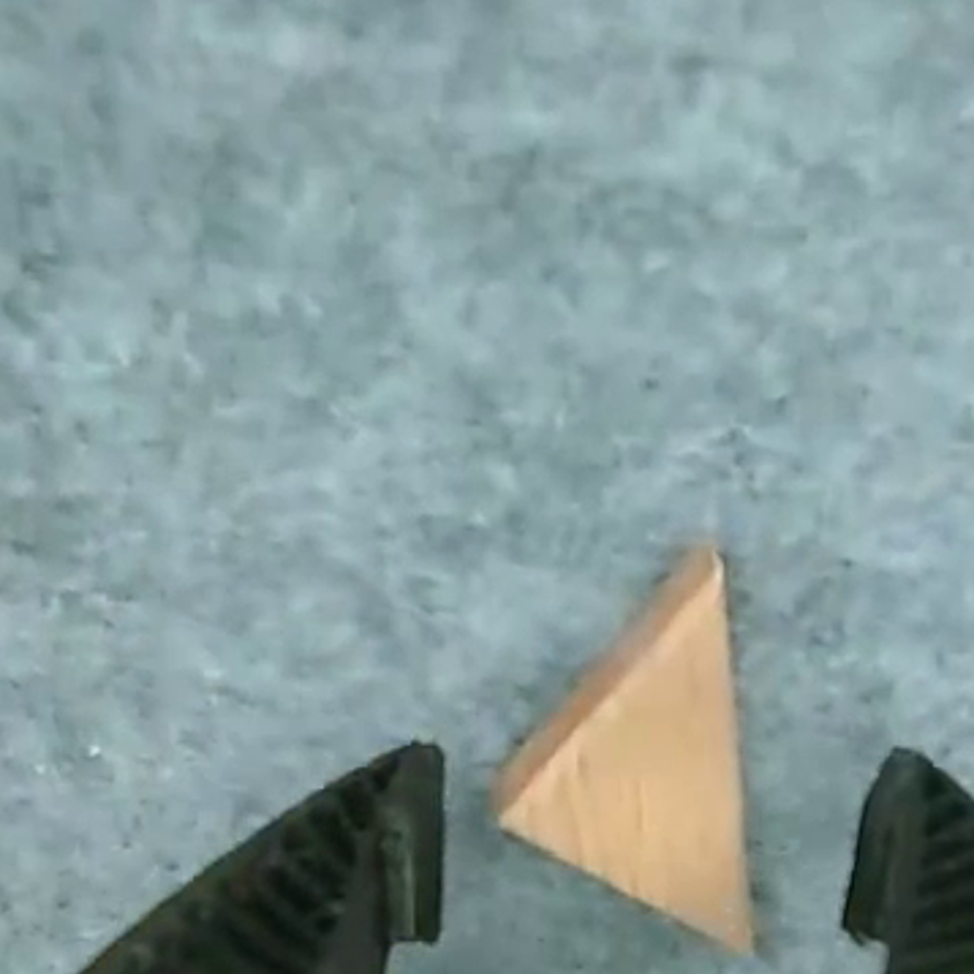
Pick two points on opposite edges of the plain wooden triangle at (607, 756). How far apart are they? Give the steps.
Actual span ≈ 2.5 cm
Edges: (501, 765), (737, 746)
Span in the image = √((737 - 501)² + (765 - 746)²) = 237 px
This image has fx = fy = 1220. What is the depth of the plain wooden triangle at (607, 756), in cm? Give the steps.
Depth = focal length × actual span / span in the image = 1220 × 2.5 / 237 = 12.9 cm
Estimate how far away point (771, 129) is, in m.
0.104
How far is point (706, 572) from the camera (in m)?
0.116
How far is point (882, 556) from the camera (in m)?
0.120
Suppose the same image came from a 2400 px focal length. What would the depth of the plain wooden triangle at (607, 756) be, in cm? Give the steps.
Depth = focal length × actual span / span in the image = 2400 × 2.5 / 237 = 25.3 cm
